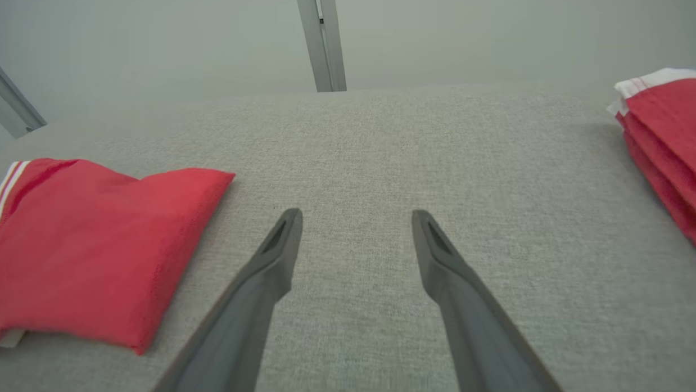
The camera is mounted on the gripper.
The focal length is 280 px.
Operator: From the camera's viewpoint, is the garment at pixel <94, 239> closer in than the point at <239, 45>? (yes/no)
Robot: yes
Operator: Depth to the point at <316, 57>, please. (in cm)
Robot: ~62.4 cm
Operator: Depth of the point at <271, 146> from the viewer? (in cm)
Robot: ~28.5 cm
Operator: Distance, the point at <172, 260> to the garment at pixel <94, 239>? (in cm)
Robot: ~5.7 cm
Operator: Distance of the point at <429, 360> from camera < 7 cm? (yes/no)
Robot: no
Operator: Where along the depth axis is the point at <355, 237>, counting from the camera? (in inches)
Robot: ~7.2 in
